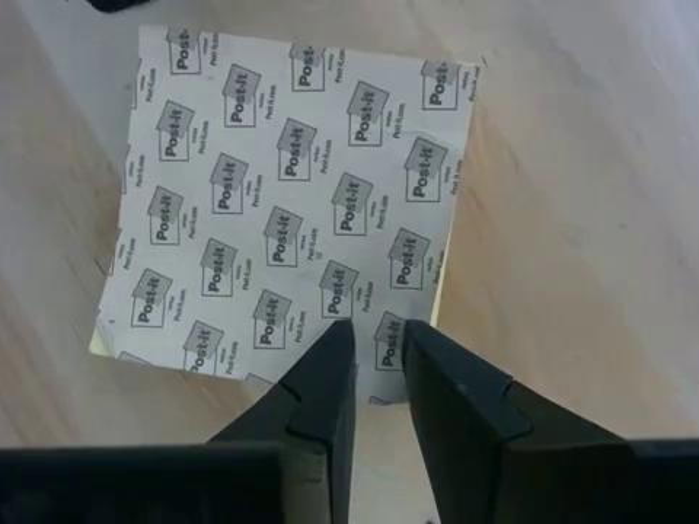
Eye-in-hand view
I want to know how far the point at (386, 457) is from the camera. Answer in cm. Leave out the unit.
11.6
how far away is the point at (666, 140) from the camera in this shot
Answer in cm. Leave out the unit.
10.7
What distance is the point at (290, 58) from the camera at in cm? Leave out the unit.
10.6
If I drew a straight line from the point at (141, 408) to the point at (290, 58), how long would it be in cm? Leave out the unit.
9.5
